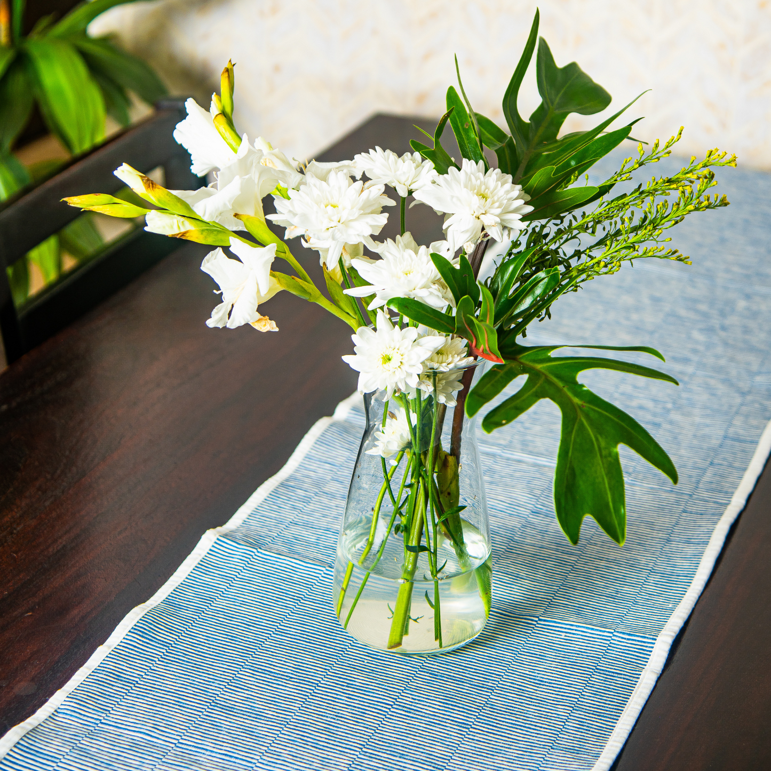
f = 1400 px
Am I right that the clear glass vase at column 416, row 527 is wider than 4.7 centimeters?
[A] No [B] Yes
-> [B] Yes
Depth to the white chrysanthemum flower at column 332, row 213, please.
[A] 83 centimeters [B] 159 centimeters [C] 43 centimeters [D] 305 centimeters
-> [A] 83 centimeters
Planning a pinch grasp on the white chrysanthemum flower at column 332, row 213: how wide is it?
[A] 16 centimeters [B] 7 centimeters [C] 3 centimeters [D] 2 centimeters
-> [B] 7 centimeters
Length of the gladiolus bud at column 105, row 205 (longest side)?
[A] 5 centimeters [B] 3 centimeters
-> [A] 5 centimeters
What would a ruler say the clear glass vase at column 416, row 527 is, lengthwise?
[A] 19 centimeters [B] 9 centimeters
-> [A] 19 centimeters
